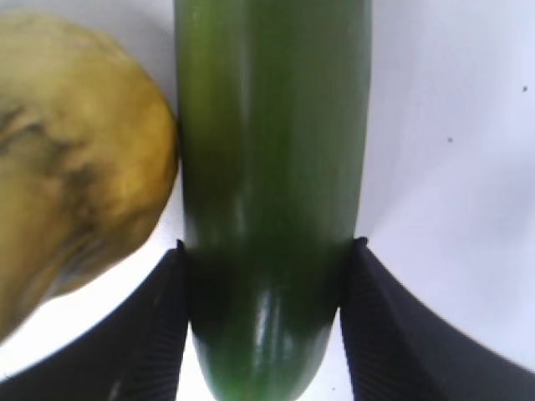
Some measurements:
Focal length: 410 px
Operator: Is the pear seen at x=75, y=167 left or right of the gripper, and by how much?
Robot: Left by 33 millimeters.
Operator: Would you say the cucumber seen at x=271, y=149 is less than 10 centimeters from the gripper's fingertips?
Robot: Yes.
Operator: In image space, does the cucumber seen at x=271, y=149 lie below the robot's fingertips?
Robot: No.
